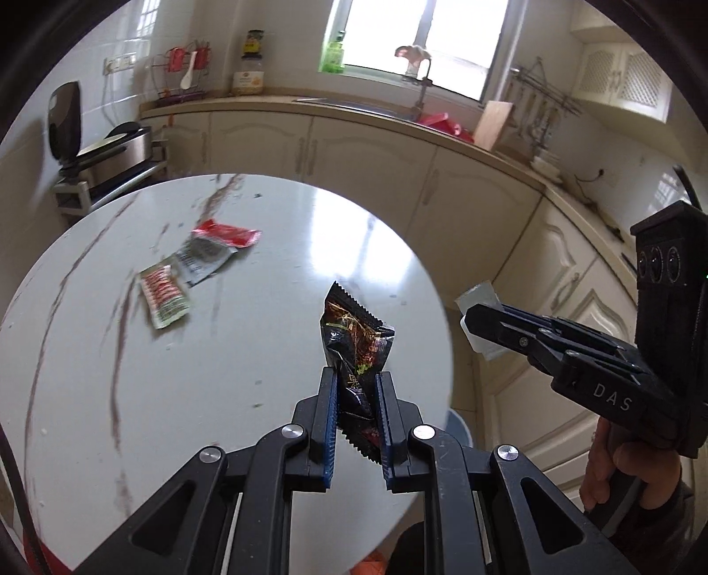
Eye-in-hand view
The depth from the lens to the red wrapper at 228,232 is 0.317 m.
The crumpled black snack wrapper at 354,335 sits 0.136 m from the camera.
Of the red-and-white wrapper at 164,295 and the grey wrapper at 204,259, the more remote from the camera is the grey wrapper.
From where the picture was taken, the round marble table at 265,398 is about 0.201 m away.
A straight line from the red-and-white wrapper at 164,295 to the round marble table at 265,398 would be 0.161 m long.
